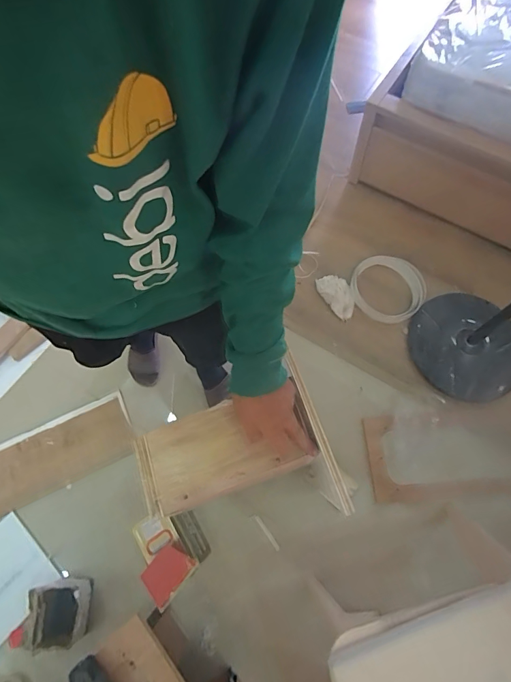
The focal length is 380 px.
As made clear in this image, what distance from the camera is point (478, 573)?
3.097 ft

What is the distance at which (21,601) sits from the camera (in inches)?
42.74

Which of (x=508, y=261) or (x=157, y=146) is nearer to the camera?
(x=157, y=146)

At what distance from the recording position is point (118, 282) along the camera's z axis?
0.385 m

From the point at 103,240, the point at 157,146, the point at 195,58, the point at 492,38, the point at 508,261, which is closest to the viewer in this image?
the point at 195,58

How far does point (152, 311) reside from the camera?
542 millimetres

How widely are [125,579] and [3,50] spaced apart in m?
1.230

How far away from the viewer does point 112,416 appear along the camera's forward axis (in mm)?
1256

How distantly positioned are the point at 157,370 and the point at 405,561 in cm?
91.0

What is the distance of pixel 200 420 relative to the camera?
60.1cm

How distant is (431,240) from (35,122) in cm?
154.8

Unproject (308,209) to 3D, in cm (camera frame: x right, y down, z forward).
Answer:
(5.6, -13.8, 38.2)

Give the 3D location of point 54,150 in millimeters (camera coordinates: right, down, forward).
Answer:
(-119, -114, 222)

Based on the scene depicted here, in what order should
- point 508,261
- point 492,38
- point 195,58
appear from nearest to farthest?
point 195,58 < point 492,38 < point 508,261

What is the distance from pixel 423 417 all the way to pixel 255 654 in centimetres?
78.7

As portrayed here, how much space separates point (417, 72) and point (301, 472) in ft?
4.192

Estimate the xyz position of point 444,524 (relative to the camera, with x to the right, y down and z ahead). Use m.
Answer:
(0.507, 0.486, 1.032)

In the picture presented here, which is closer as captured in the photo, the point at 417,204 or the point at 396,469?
the point at 396,469

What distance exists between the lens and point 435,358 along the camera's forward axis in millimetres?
1245

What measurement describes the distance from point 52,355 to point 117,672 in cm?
88.8

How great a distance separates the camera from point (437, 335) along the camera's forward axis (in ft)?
4.151

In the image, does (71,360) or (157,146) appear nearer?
(157,146)

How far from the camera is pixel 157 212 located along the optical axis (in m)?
0.300
